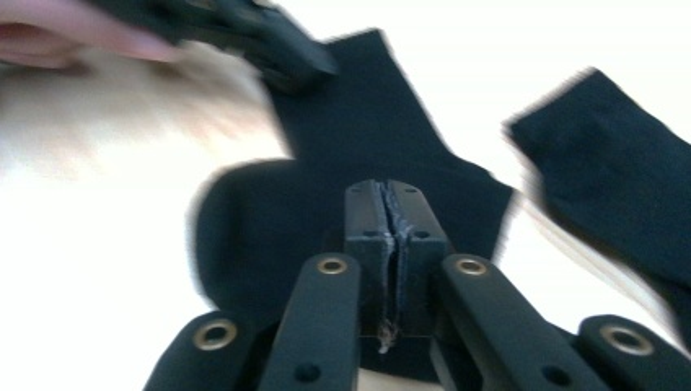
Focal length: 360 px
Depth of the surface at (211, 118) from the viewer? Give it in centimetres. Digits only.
17.5
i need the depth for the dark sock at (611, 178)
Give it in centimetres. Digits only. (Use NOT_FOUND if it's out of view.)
15.6
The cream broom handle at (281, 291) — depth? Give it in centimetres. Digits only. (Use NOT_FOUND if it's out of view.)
NOT_FOUND
